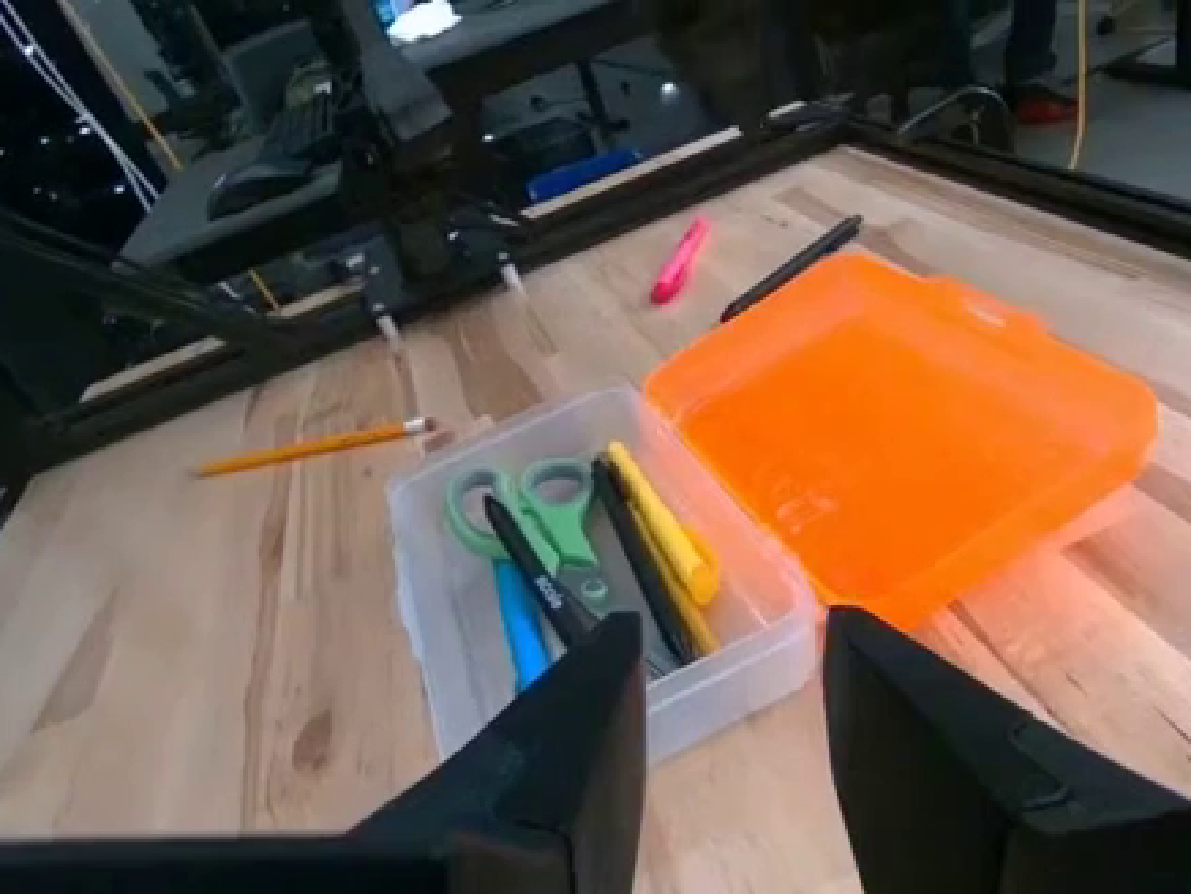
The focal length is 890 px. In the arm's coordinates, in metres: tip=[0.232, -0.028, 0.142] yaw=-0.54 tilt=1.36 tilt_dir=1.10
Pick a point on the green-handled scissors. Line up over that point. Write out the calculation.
Green-handled scissors: pixel (554, 519)
Going straight down, the gripper lands: below the picture
Gap right in the picture ~ -0.099 m
Gap up in the picture ~ 0.243 m
Picture right, in the arm's axes = (cos(yaw), sin(yaw)) = (cos(-0.54), sin(-0.54)) = (0.858, -0.514)
Picture up, in the arm's axes = (-sin(yaw), cos(yaw)) = (0.514, 0.858)
Move = gap right * picture right + gap up * picture up = -0.099 * (0.858, -0.514) + 0.243 * (0.514, 0.858) = (0.040, 0.259) m
Goal = tip + move = (0.232, -0.028) + (0.040, 0.259) = (0.272, 0.231) m
Length of the move = sqrt(0.040**2 + 0.259**2) = 0.262 m
Lined up already (within 0.02 m)? 0.262 >= 0.02, so no
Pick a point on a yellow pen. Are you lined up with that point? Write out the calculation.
Yellow pen: pixel (688, 549)
Going straight down, the gripper lands: below the picture
Gap right in the picture ~ -0.039 m
Gap up in the picture ~ 0.202 m
Picture right, in the arm's axes = (cos(yaw), sin(yaw)) = (cos(-0.54), sin(-0.54)) = (0.858, -0.514)
Picture up, in the arm's axes = (-sin(yaw), cos(yaw)) = (0.514, 0.858)
Move = gap right * picture right + gap up * picture up = -0.039 * (0.858, -0.514) + 0.202 * (0.514, 0.858) = (0.070, 0.193) m
Goal = tip + move = (0.232, -0.028) + (0.070, 0.193) = (0.302, 0.165) m
Length of the move = sqrt(0.070**2 + 0.193**2) = 0.205 m
Lined up (within 0.02 m)? 0.205 >= 0.02, so no
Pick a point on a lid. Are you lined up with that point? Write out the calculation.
Lid: pixel (906, 426)
Going straight down, the gripper lands: below the picture
Gap right in the picture ~ 0.062 m
Gap up in the picture ~ 0.261 m
Picture right, in the arm's axes = (cos(yaw), sin(yaw)) = (cos(-0.54), sin(-0.54)) = (0.858, -0.514)
Picture up, in the arm's axes = (-sin(yaw), cos(yaw)) = (0.514, 0.858)
Move = gap right * picture right + gap up * picture up = 0.062 * (0.858, -0.514) + 0.261 * (0.514, 0.858) = (0.187, 0.192) m
Goal = tip + move = (0.232, -0.028) + (0.187, 0.192) = (0.419, 0.164) m
Length of the move = sqrt(0.187**2 + 0.192**2) = 0.268 m
Lined up (within 0.02 m)? 0.268 >= 0.02, so no
